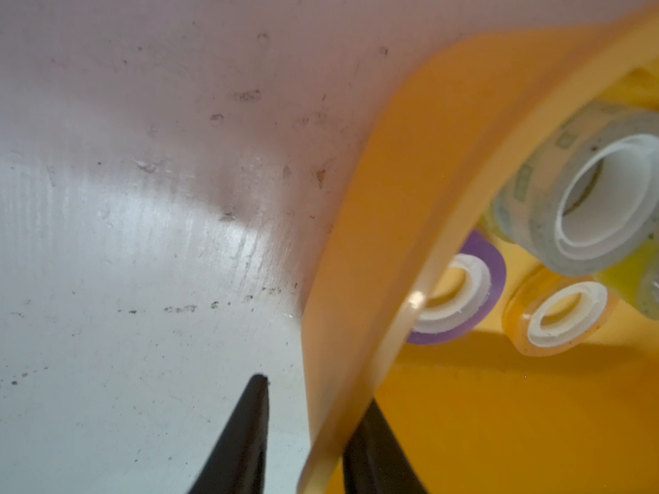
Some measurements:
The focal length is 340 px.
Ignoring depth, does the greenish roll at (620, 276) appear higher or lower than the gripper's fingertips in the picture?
higher
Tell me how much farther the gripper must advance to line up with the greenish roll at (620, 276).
about 1.4 in
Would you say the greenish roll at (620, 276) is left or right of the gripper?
right
